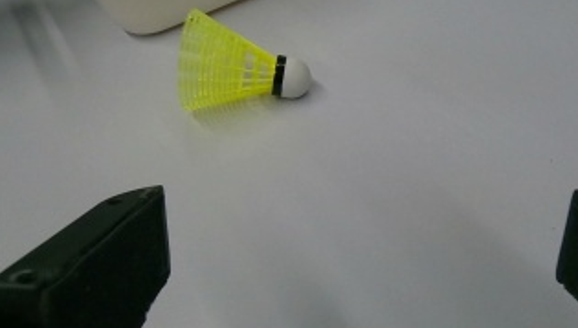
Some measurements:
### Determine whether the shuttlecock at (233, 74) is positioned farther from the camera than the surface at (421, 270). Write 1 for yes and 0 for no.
1

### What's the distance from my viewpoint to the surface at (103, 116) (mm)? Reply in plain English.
The surface at (103, 116) appears at a camera distance of 290 millimeters.

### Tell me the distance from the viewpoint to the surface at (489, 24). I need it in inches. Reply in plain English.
The surface at (489, 24) sits 11.8 inches from the camera.

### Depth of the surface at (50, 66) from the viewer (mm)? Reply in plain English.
Relative to the camera, the surface at (50, 66) sits at a depth of 345 millimeters.

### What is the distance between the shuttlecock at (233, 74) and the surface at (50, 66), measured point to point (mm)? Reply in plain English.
The distance from the shuttlecock at (233, 74) to the surface at (50, 66) is 189 millimeters.

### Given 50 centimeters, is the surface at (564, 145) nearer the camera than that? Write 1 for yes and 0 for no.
1

